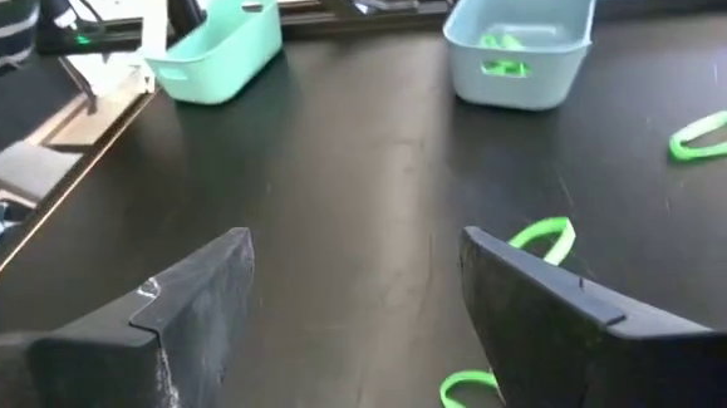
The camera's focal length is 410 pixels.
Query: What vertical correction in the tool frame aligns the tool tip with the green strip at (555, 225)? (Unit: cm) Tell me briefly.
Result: Move 5.7 centimetres down.
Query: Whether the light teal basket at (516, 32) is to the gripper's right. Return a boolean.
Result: true
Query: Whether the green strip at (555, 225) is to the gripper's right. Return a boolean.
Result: true
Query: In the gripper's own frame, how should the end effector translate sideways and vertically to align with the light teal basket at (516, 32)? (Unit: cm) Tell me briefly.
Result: The gripper should go 18.1 centimetres right and 5.3 centimetres up.
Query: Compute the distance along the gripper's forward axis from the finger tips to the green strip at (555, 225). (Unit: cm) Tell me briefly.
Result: Something like 12.9 centimetres.
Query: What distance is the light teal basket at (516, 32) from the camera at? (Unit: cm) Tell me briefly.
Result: 41.1 centimetres from the camera.
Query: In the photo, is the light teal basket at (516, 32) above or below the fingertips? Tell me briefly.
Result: The light teal basket at (516, 32) appears above the fingertips in the photo.
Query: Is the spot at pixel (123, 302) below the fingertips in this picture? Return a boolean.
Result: True.
